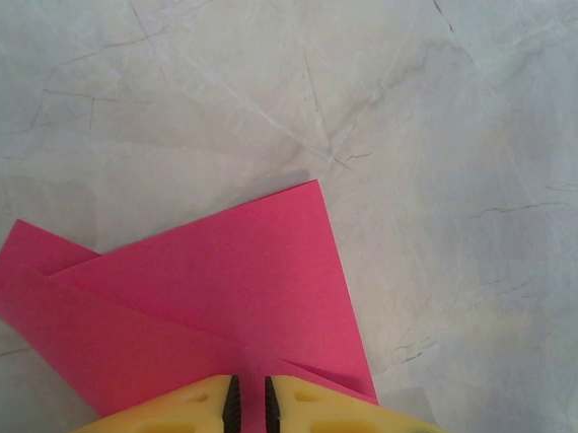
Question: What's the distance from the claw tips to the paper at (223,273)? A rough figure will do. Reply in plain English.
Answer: Distance is 3 cm.

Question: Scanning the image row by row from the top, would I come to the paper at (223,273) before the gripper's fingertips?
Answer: Yes.

